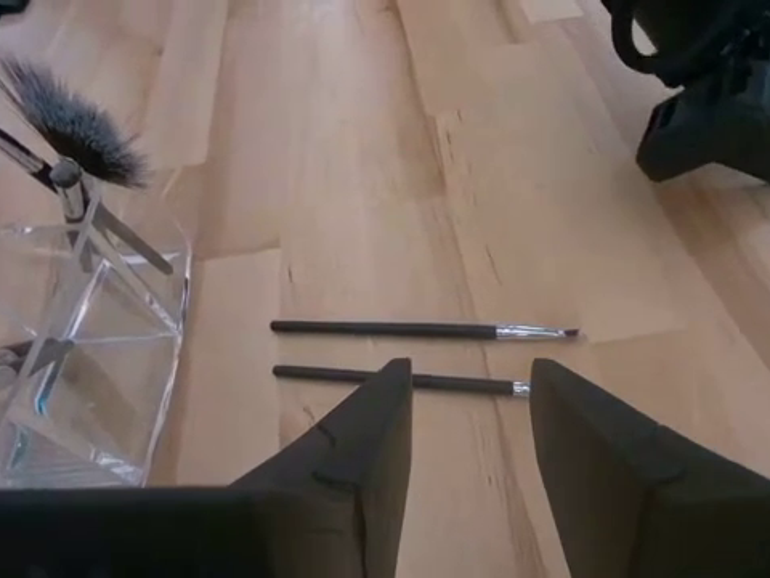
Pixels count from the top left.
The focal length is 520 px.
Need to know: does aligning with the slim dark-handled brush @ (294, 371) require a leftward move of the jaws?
Yes.
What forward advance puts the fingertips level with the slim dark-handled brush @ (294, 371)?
Roughly 11.0 cm.
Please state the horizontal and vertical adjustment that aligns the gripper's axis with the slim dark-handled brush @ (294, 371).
7.0 cm to the left, then 5.9 cm down.
